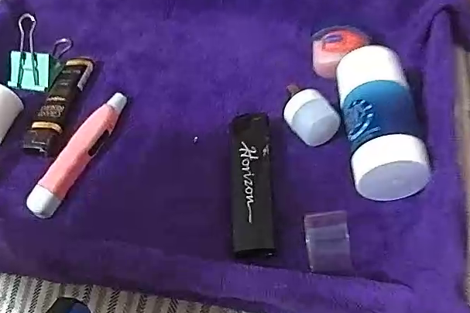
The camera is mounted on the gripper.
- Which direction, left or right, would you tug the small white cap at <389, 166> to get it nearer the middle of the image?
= left
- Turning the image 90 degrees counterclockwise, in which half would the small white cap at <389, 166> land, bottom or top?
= top
